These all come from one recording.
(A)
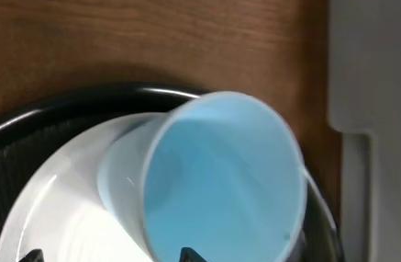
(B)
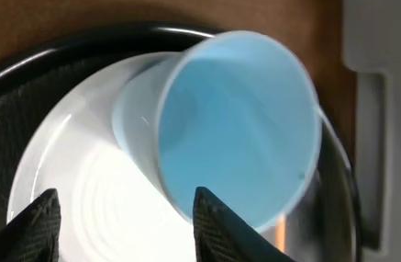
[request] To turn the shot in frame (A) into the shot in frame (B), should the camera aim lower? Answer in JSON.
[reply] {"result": "yes"}
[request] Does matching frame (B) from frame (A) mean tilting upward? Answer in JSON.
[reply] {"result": "no"}
